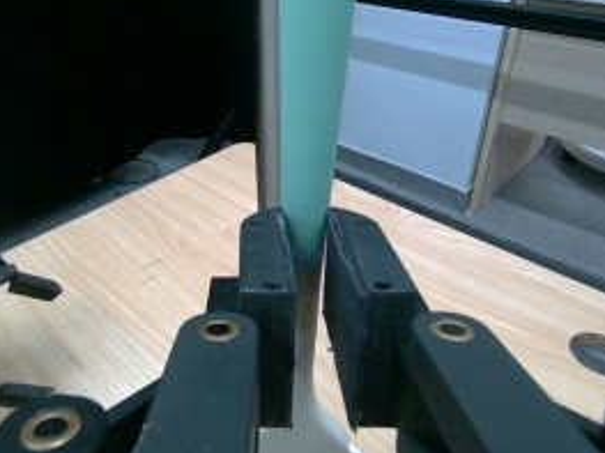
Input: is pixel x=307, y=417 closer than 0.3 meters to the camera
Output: Yes
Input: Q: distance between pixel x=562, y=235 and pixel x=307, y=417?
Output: About 1.66 meters
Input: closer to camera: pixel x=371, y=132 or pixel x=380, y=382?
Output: Pixel x=380, y=382
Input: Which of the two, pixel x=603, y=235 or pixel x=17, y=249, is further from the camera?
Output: Pixel x=603, y=235
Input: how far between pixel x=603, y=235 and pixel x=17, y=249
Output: About 1.63 meters
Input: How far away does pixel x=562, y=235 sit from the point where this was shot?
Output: About 1.60 meters
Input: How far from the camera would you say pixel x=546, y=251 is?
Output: About 1.54 meters
